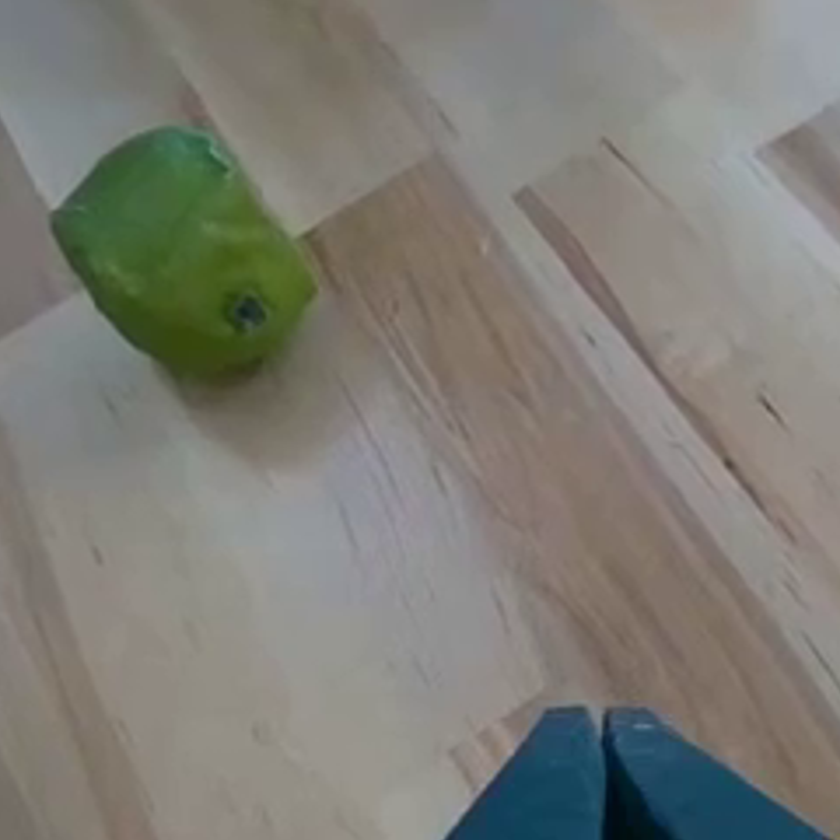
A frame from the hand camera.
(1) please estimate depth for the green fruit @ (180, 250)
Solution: 20.5 cm, roughly.
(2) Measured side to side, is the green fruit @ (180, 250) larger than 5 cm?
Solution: no
